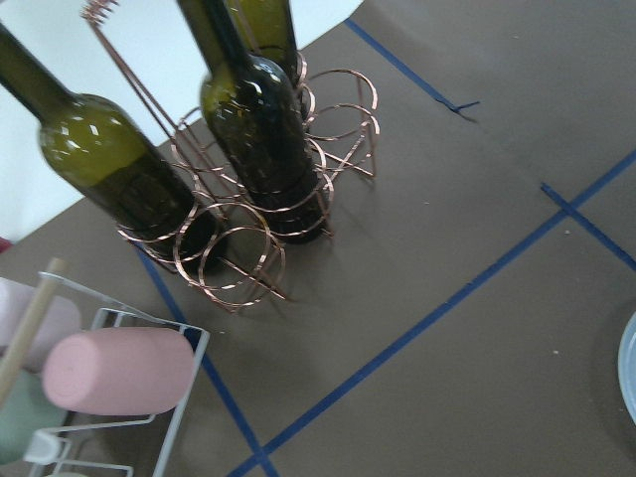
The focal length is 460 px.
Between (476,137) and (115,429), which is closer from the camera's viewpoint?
(115,429)

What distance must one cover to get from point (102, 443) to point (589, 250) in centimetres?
54.0

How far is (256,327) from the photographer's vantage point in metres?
0.500

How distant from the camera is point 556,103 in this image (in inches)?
21.36

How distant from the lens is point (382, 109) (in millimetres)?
579

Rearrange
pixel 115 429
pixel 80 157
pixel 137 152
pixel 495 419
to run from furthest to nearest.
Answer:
pixel 115 429 → pixel 495 419 → pixel 137 152 → pixel 80 157

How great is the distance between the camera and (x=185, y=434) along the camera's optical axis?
46.9 centimetres

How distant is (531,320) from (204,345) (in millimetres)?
338

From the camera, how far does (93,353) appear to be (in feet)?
1.139

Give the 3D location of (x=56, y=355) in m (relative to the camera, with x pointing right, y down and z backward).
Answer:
(-0.199, 0.086, -0.349)

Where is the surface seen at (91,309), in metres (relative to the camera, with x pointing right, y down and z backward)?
(-0.264, 0.080, -0.538)

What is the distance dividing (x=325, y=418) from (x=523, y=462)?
18.3cm

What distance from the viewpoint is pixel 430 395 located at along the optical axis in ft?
1.469

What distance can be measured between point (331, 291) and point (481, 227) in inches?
6.97

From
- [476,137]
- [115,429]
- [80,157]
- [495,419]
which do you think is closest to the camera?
[80,157]

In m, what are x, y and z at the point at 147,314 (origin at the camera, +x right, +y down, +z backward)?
(-0.193, 0.083, -0.523)

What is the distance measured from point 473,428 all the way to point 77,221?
0.520 m

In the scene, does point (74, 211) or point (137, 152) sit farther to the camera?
point (74, 211)

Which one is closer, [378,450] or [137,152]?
[137,152]

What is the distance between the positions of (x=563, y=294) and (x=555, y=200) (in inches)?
4.13

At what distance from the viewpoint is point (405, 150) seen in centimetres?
55.2

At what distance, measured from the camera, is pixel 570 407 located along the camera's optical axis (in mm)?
424

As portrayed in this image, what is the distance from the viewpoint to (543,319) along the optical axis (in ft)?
1.497
